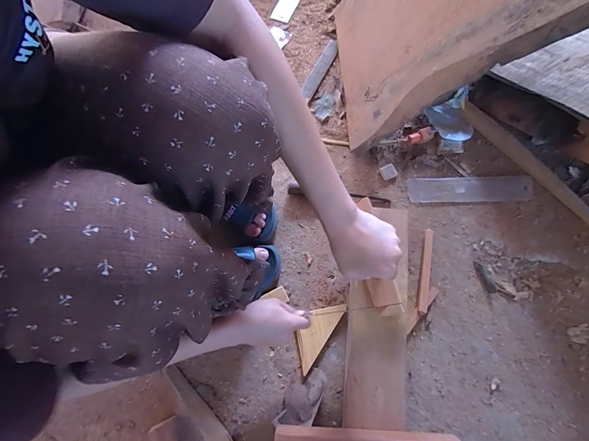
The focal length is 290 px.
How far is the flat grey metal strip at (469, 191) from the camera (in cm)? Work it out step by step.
Edge pixels: (407, 192), (532, 188)
Physical span ≈ 27.5 cm
Span in the image = √((532 − 407)² + (192 − 188)²) = 125 px
Distance from the camera = focal length × physical span ÷ span in the image = 290 × 27.5 ÷ 125 = 63.8 cm
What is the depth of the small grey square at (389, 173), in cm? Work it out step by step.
Edge pixels: (381, 176), (395, 169)
Physical span ≈ 3.7 cm
Span in the image = √((395 − 381)² + (176 − 169)²) = 16 px
Distance from the camera = focal length × physical span ÷ span in the image = 290 × 3.7 ÷ 16 = 67.1 cm
